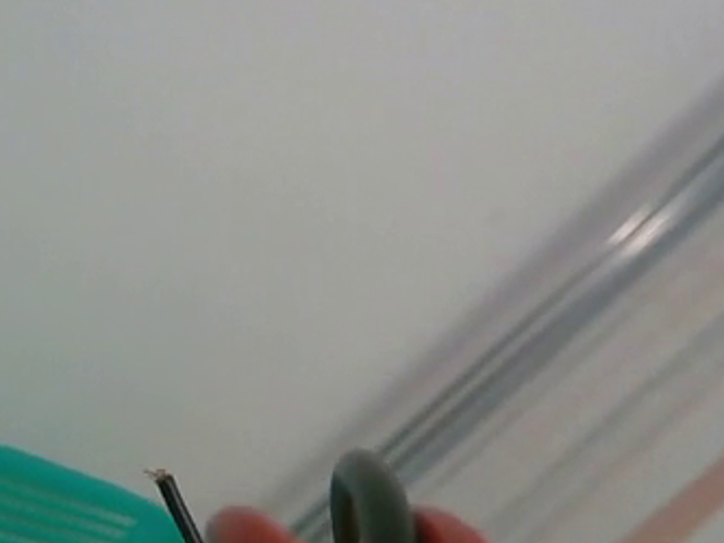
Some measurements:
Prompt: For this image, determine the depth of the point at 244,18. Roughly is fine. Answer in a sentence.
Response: The point at 244,18 appears at a camera distance of 0.62 m.

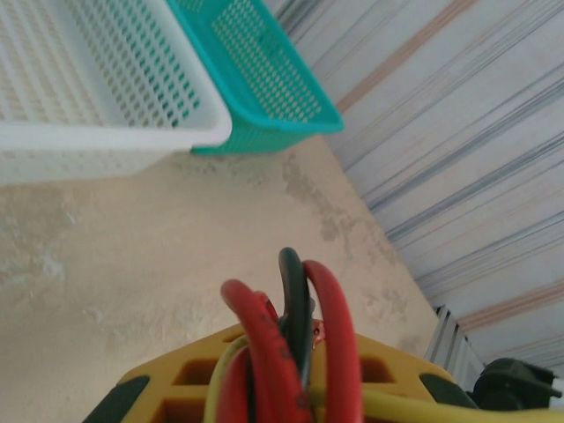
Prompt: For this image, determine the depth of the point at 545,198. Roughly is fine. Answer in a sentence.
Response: The point at 545,198 appears at a camera distance of 0.59 m.

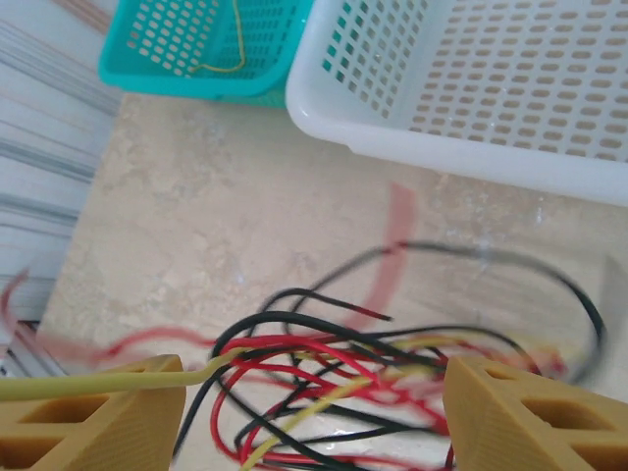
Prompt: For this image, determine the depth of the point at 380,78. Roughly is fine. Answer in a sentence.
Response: The point at 380,78 appears at a camera distance of 0.29 m.

